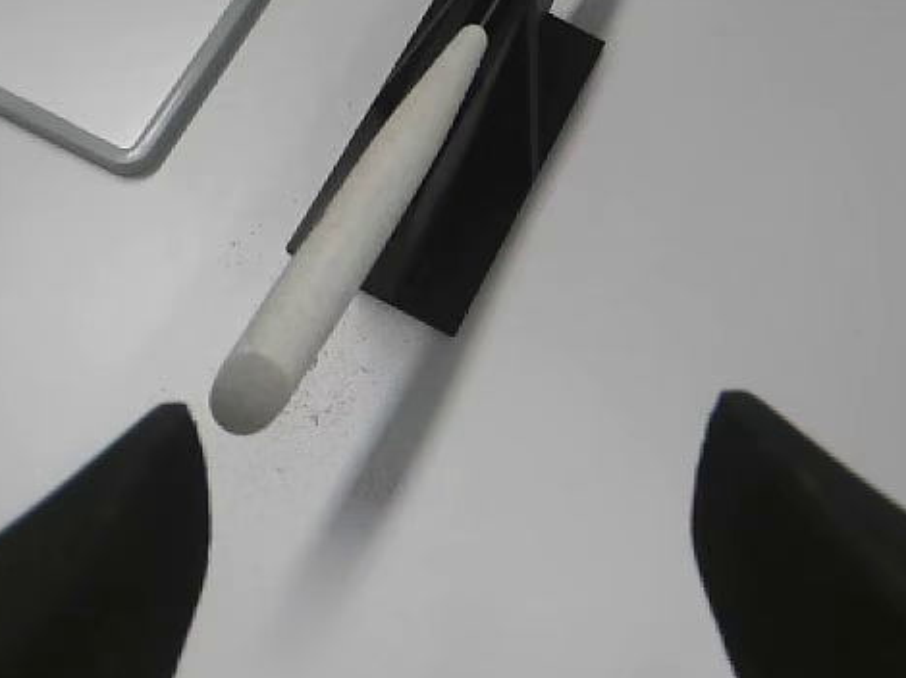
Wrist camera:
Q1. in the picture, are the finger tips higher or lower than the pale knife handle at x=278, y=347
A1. Lower.

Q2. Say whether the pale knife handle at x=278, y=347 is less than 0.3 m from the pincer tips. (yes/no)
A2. Yes.

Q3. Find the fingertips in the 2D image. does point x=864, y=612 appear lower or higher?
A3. Lower.

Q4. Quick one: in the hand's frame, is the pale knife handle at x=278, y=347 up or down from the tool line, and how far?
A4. Down by 0.035 m.

